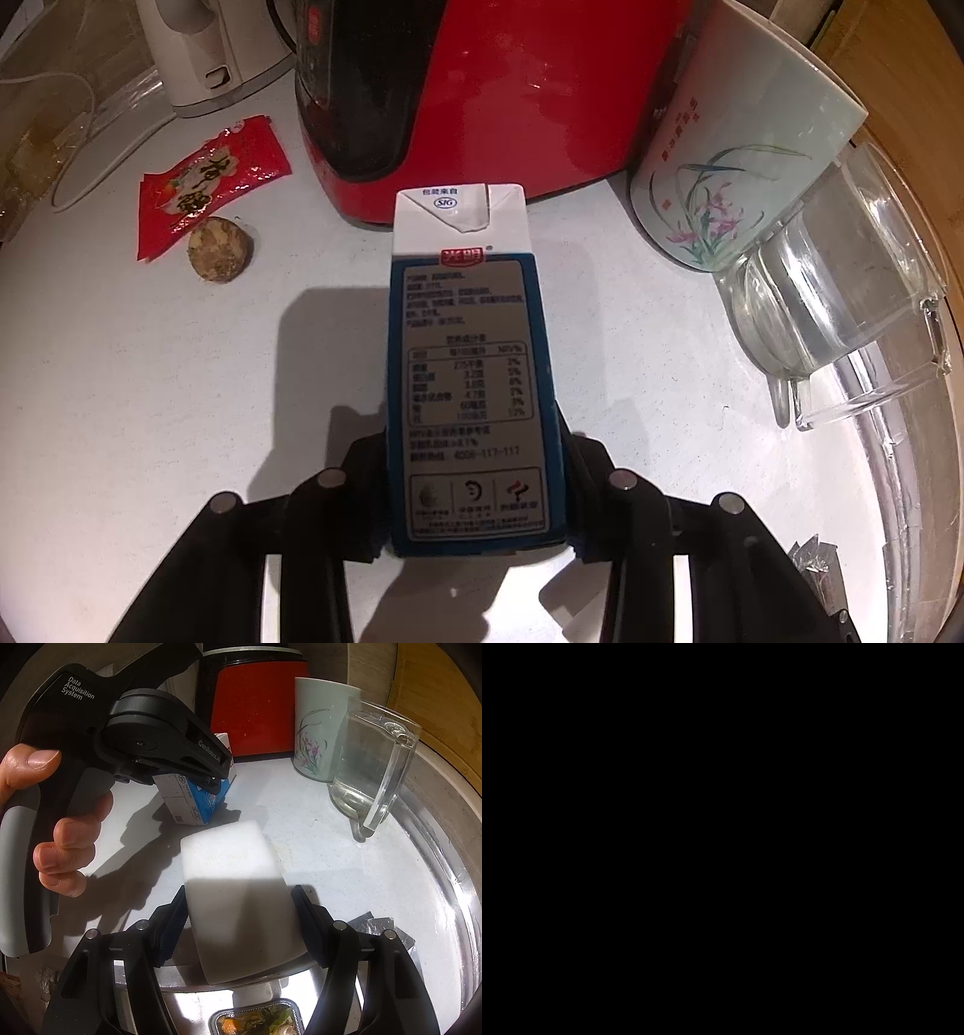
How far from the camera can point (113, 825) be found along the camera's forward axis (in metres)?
0.212

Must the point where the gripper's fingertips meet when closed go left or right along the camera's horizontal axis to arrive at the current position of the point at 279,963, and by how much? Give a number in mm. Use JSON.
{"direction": "right", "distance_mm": 19}

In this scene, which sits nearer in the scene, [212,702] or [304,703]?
[304,703]

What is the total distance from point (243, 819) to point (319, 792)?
0.349ft

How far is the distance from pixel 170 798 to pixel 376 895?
206 mm

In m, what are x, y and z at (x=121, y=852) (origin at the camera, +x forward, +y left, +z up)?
(0.181, 0.136, -0.011)

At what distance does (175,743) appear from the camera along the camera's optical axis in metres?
0.073

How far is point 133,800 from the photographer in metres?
0.244

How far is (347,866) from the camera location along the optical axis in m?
0.146

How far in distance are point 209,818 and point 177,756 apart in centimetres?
10.9

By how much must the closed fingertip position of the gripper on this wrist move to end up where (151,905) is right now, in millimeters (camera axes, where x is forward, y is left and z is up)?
(11, 78, -18)

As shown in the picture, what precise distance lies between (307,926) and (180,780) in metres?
0.141

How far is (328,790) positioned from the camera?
8.46 inches

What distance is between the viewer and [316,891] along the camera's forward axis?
0.136 m

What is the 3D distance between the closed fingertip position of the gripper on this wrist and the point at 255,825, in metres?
0.049

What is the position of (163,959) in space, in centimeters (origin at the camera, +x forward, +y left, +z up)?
(6.2, 3.3, -5.0)

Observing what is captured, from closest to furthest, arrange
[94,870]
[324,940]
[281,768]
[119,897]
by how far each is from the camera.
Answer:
[324,940] < [119,897] < [94,870] < [281,768]

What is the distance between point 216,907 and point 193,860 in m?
0.035

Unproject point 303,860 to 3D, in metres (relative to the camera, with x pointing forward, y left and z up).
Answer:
(0.155, -0.054, -0.017)

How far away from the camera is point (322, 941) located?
0.064 m

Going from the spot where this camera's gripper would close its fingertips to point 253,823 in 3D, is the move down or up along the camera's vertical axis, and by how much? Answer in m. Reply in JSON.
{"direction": "up", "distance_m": 0.049}

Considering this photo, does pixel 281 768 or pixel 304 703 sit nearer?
pixel 304 703

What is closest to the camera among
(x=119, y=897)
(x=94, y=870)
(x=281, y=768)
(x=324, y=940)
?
(x=324, y=940)

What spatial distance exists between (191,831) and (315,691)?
8.19 inches

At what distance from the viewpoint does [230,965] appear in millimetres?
80

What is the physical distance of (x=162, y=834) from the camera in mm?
192

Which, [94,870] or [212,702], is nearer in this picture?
[94,870]
